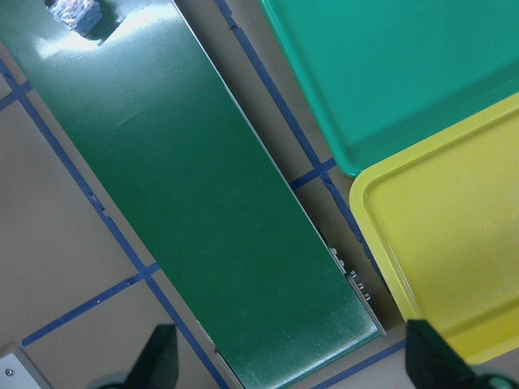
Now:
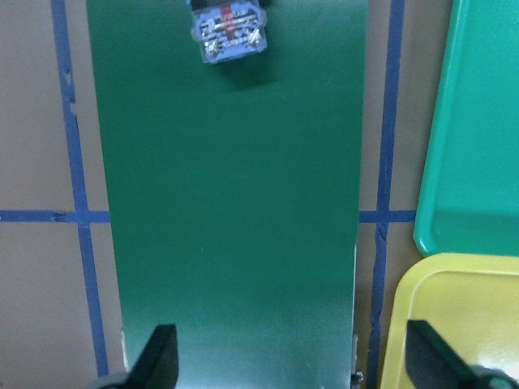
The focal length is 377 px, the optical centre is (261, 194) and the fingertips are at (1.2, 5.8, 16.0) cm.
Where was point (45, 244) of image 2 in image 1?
[133, 302]
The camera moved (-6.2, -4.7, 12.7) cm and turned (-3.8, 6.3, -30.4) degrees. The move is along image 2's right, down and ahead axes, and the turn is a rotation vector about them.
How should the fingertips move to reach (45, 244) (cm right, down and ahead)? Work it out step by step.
Same point in image 1: (133, 302)
Lens distortion: small
With the camera's turn undone = (133, 302) rotated by (3.8, -6.3, 30.4) degrees = (55, 188)
Shift in y = 188 − 244 = -56 px
Pixels from centre = 188 − 194 = -6 px
Depth = (focal length × move down − pixels from centre × move ahead) ÷ shift = (377 × (-4.7) − (-6) × 12.7) ÷ (-56) = (-1771.9 − (-76.2)) ÷ (-56) = -1695.7 ÷ (-56) = 30.3 cm
Right of the camera = (x − centre x) × depth ÷ focal length = (45 − 261) × 30.3 ÷ 377 = -17.4 cm
Down from the camera = (y − centre y) × depth ÷ focal length = (244 − 194) × 30.3 ÷ 377 = 4.0 cm
Offset = (right, down, depth) − fingertips = (-17.4, 4.0, 30.3) − (1.2, 5.8, 16.0) = (-18.6, -1.8, 14.3) cm
Between the fingers? no
